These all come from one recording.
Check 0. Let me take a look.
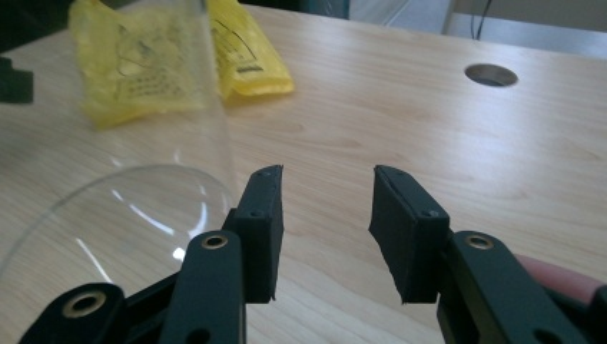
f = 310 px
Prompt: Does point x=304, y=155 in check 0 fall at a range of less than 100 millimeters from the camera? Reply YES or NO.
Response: NO

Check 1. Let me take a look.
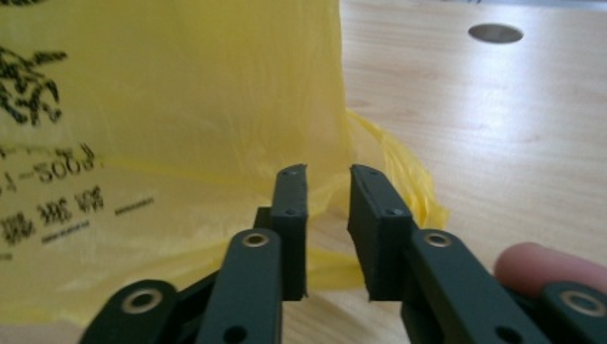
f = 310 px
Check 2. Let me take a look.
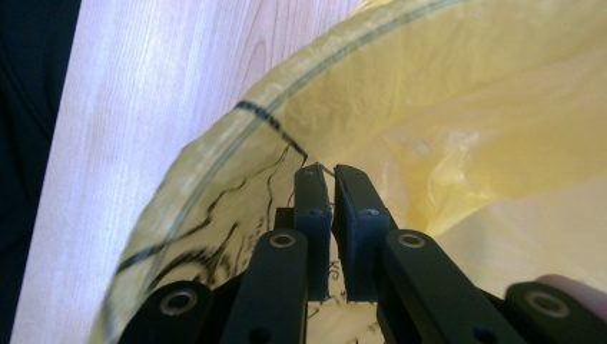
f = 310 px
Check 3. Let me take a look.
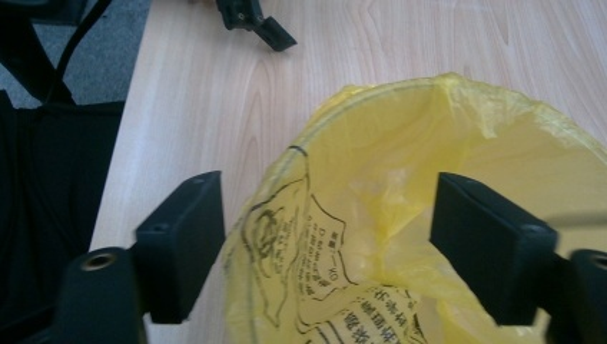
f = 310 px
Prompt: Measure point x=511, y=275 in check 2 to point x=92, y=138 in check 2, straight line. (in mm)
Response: 297

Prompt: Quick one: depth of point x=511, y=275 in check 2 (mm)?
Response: 205

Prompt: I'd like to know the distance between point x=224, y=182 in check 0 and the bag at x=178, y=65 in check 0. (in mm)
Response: 199

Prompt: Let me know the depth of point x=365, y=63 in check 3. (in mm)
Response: 332

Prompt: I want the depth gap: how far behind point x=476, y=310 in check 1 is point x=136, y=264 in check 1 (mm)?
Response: 109

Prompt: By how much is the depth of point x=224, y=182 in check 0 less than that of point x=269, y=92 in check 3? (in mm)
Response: 90

